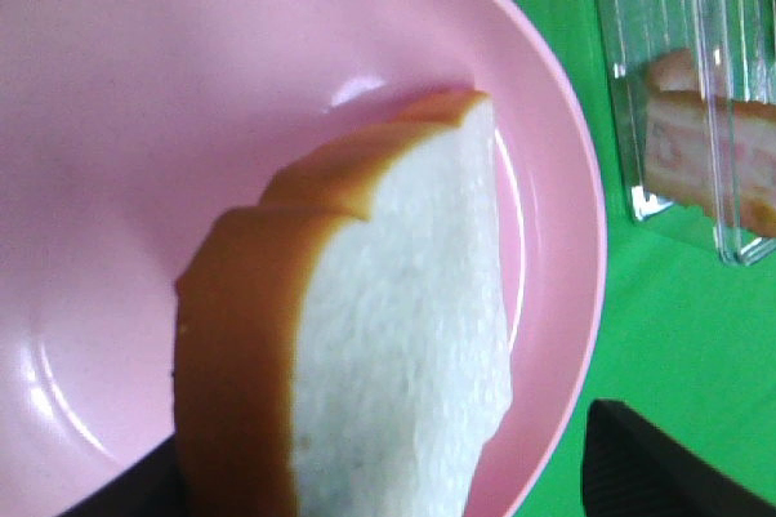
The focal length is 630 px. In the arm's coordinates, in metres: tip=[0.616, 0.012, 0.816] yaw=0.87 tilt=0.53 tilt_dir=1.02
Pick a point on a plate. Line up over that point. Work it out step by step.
Plate: at (152, 115)
Where the gripper would land: (271, 321)
Offset right in the image ≈ -0.026 m
Offset up in the image ≈ 0.058 m
Image right, in the arm's axes = (cos(yaw), sin(yaw)) = (cos(0.87), sin(0.87)) = (0.645, 0.764)
Image up, in the arm's axes = (-sin(yaw), cos(yaw)) = (-0.764, 0.645)
Move = offset right × image right + offset up × image up = -0.026 × (0.645, 0.764) + 0.058 × (-0.764, 0.645) = (-0.061, 0.018) m
Target = tip + move = (0.616, 0.012) + (-0.061, 0.018) = (0.555, 0.030) m
Length of the move = √((-0.061)² + 0.018²) = 0.064 m
Lined up already (within 0.02 m)? 0.064 ≥ 0.02, so no
